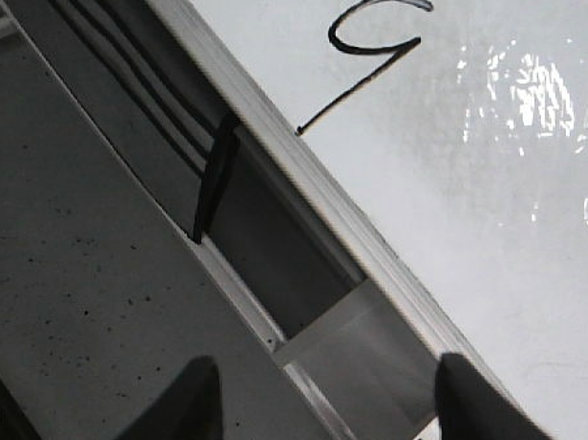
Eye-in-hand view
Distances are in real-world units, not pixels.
Prompt: How far are the point at 224,42 and the point at 294,180 from each other? Answer in a sentence.
Response: The segment joining the point at 224,42 and the point at 294,180 has a length of 87 millimeters.

Prompt: Quick sanity check: the point at 224,42 more than 600 millimeters out from the camera? Yes or no?
Response: no

Prompt: Say which is nearer to the lens: the point at 28,122 or the point at 294,180. Answer in a sentence.
Response: The point at 28,122 and the point at 294,180 differ in depth, and the closer of them is the point at 294,180.

Prompt: Between the point at 499,234 and the point at 107,327, which is nearer the lens? Answer in a sentence.
Response: Comparing how far the point at 107,327 and the point at 499,234 are from the camera, the nearer is the point at 499,234.

Prompt: Quick one: depth of the point at 239,332? Answer in a sentence.
Response: The distance between the lens and the point at 239,332 is 1162 millimeters.

